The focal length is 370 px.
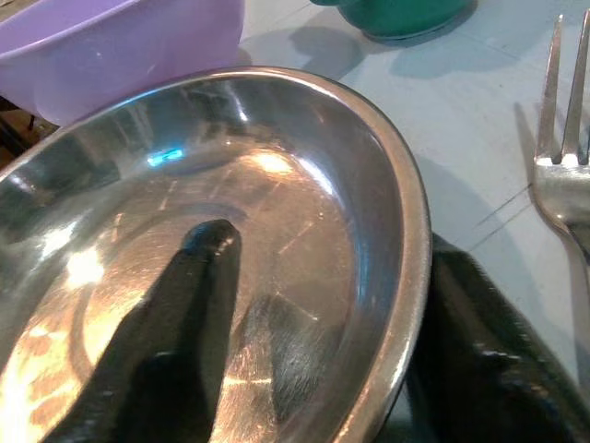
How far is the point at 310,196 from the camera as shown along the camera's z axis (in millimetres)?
139

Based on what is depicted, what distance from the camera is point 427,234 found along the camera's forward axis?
7.9 centimetres

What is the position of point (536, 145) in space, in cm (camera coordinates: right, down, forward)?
(7.6, -2.2, 11.8)

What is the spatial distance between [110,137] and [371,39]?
13.8cm

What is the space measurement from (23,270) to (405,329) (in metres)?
0.162

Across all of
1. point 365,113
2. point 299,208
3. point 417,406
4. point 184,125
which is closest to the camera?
point 417,406

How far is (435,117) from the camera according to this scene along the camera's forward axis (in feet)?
0.462

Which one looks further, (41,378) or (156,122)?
(156,122)

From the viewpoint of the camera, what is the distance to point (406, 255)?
0.249ft

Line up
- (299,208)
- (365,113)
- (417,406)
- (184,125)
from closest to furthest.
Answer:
1. (417,406)
2. (365,113)
3. (299,208)
4. (184,125)

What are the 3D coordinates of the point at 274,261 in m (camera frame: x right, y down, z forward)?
(-0.007, 0.016, 0.129)

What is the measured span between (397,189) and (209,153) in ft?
0.333

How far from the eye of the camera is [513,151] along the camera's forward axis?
0.119 meters

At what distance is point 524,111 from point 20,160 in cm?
19.6

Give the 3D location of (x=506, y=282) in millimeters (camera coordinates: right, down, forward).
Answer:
(52, 16, 91)

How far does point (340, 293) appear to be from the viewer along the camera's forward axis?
0.112 m

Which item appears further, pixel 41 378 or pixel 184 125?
pixel 184 125

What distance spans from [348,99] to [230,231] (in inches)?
2.18

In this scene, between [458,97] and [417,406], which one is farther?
[458,97]

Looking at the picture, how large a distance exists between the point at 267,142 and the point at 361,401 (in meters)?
0.114

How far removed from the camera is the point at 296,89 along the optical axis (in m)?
0.131

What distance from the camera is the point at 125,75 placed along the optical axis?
14.9 centimetres

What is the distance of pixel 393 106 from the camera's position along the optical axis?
0.500 feet
